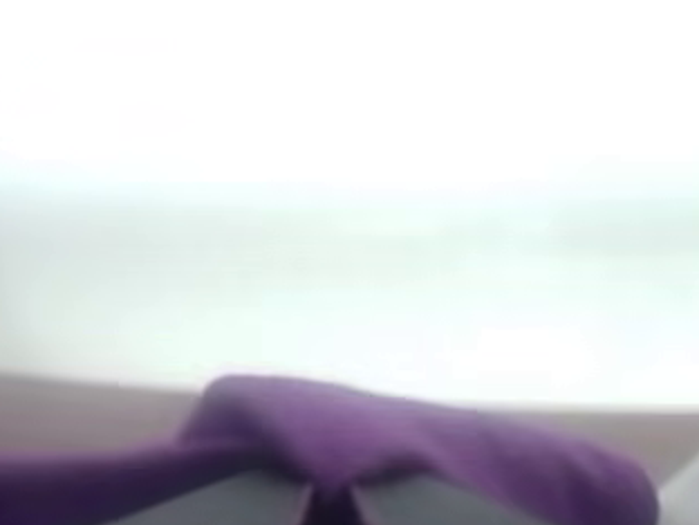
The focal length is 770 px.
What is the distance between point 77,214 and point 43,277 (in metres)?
0.122

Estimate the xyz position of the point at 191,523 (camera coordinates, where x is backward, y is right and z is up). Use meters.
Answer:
(-0.068, -0.015, -0.024)

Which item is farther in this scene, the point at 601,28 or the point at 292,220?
the point at 292,220

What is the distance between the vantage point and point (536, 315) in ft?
2.209

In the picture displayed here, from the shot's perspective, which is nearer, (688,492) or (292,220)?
(688,492)

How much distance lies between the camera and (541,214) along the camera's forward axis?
1.997 feet

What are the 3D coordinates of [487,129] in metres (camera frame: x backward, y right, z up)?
(-0.574, 0.105, 0.101)

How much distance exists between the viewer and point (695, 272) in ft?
1.972

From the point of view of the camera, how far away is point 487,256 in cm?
64.9

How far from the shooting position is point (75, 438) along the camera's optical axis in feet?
2.106

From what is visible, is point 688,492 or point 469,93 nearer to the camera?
point 688,492

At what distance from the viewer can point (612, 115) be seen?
53.9cm

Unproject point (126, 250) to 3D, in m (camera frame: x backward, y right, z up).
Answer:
(-0.759, -0.226, 0.013)

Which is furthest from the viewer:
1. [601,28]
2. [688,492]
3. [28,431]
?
[28,431]

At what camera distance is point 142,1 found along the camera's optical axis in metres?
0.576

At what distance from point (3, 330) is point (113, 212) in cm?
31.3

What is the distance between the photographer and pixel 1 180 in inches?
29.37

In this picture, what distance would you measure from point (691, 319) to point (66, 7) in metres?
0.602

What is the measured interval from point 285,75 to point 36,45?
9.32 inches

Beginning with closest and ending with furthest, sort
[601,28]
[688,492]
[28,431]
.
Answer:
[688,492] < [601,28] < [28,431]

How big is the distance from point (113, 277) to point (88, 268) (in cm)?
3.1

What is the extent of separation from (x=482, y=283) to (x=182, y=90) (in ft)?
1.002

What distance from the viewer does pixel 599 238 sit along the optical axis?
23.91 inches
